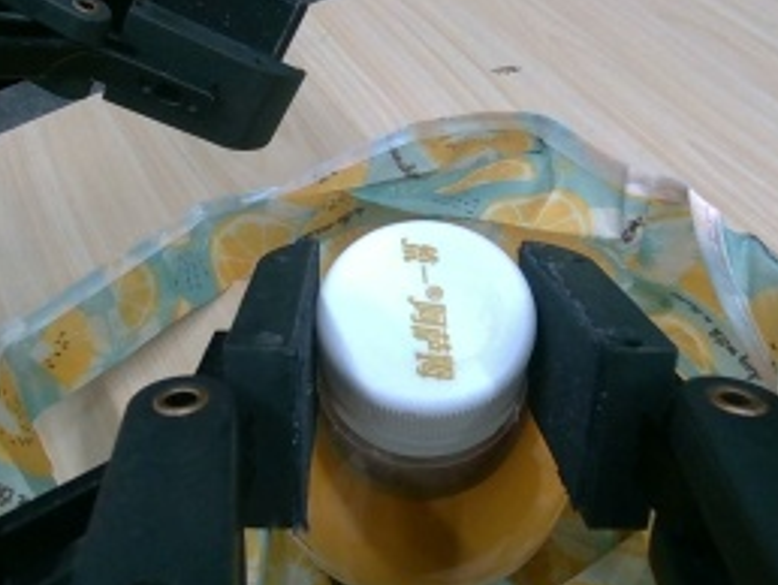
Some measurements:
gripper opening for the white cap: 0.024 m
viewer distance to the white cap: 0.073 m
